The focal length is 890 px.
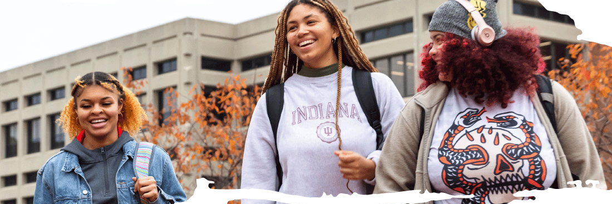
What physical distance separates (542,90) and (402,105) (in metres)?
0.71

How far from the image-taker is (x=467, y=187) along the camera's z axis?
315cm

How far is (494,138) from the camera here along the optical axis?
315 cm

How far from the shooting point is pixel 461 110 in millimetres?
3294

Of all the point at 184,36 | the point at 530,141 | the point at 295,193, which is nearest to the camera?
the point at 530,141

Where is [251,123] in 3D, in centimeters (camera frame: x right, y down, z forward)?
(-24, 10, 396)

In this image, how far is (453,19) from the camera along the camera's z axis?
3334mm

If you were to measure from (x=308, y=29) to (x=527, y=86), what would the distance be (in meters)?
1.08

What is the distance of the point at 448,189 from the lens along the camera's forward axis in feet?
10.4

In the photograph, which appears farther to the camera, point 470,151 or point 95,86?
point 95,86

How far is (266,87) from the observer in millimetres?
4158

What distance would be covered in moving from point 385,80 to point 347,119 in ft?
0.91

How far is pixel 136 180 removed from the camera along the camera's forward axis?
395cm

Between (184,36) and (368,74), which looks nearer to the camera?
(368,74)

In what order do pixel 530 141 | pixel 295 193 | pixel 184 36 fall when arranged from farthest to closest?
1. pixel 184 36
2. pixel 295 193
3. pixel 530 141

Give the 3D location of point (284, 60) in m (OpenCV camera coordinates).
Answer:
(-0.10, -0.19, 4.13)

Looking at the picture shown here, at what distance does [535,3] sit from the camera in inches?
857

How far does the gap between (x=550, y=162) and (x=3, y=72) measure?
4768cm

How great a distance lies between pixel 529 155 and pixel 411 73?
91.7ft

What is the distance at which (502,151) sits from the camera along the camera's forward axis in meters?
3.12

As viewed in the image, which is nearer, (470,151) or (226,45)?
(470,151)

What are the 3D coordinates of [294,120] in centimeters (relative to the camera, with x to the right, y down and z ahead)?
(-5, 8, 389)

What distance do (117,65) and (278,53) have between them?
3693 cm
